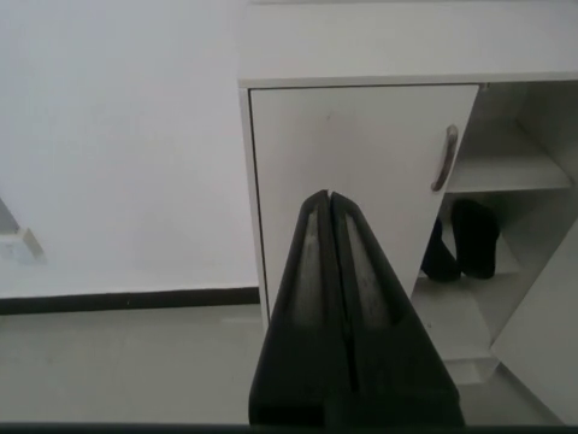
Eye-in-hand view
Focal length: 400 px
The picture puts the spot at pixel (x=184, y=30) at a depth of 0.597 m.
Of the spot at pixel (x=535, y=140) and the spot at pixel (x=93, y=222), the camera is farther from the spot at pixel (x=93, y=222).
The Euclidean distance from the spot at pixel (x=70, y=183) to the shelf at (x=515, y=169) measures 0.784 m.
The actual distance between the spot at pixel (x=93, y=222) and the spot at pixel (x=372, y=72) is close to 0.690 m.
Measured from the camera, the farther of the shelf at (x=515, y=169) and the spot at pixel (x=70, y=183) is the spot at pixel (x=70, y=183).
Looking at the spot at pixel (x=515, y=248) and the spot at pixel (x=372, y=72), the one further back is the spot at pixel (x=515, y=248).
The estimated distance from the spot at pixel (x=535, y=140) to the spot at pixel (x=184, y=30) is 0.596 m.
